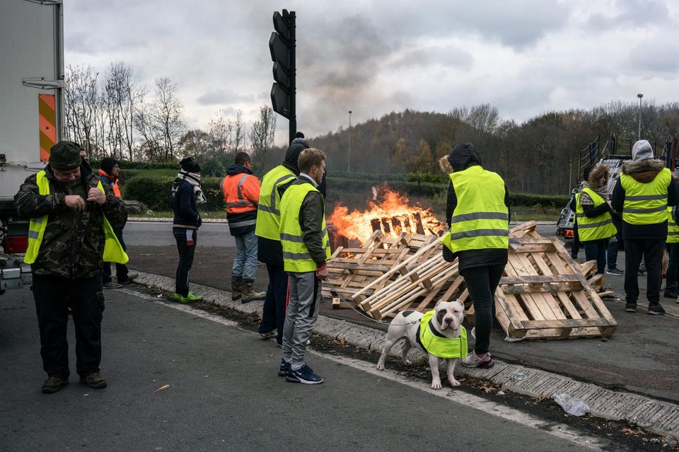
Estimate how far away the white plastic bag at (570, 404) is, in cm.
425.8
